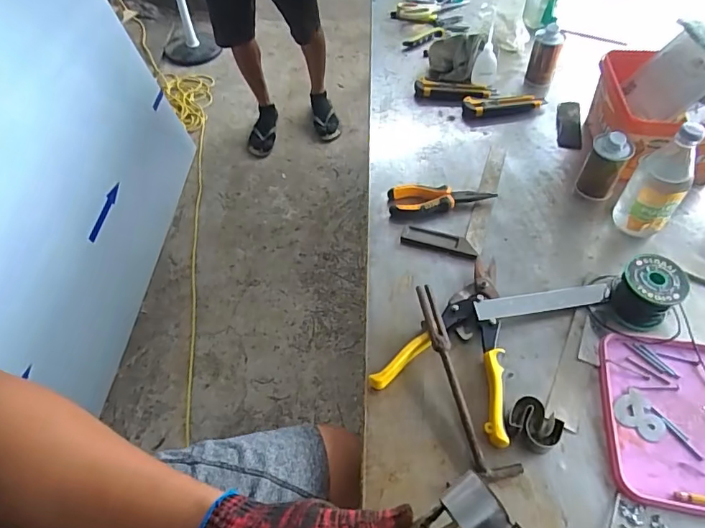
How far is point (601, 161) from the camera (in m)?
0.678
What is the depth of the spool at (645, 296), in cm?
58.5
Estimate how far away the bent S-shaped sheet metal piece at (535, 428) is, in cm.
50.9
